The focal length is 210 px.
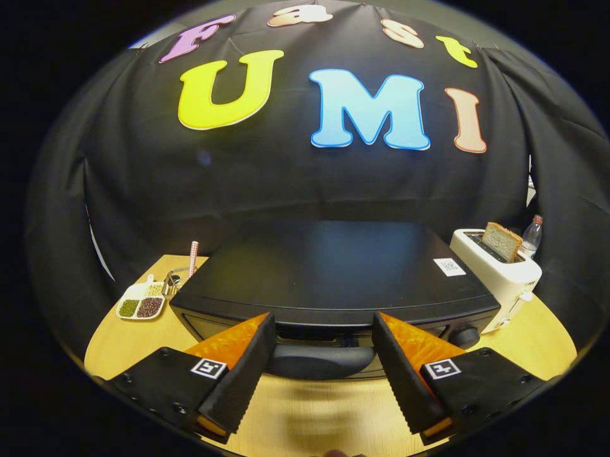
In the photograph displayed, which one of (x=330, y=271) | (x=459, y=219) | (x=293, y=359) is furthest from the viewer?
(x=459, y=219)

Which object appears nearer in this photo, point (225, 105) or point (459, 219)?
point (225, 105)

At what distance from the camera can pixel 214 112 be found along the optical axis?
40.8 centimetres

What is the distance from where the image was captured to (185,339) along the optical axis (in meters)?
0.26

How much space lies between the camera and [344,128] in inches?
18.40

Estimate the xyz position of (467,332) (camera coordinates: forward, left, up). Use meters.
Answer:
(0.121, -0.151, -0.116)

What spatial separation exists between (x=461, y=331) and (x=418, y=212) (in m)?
0.50

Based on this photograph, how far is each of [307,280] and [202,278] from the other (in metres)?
0.11

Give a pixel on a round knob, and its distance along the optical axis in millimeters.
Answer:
(464, 336), 120 millimeters

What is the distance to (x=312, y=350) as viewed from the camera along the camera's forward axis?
0.11m

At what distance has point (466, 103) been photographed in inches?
15.99

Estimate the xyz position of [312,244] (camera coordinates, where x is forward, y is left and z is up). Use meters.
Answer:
(0.256, -0.009, -0.023)

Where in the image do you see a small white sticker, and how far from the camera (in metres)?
[449,267], 0.184 metres

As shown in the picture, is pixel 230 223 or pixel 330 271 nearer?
pixel 330 271

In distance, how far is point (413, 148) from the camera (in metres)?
0.49

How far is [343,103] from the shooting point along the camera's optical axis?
17.30 inches

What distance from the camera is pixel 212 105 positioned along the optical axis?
0.40 metres

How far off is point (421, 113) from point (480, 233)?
0.44m

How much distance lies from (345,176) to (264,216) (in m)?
0.24
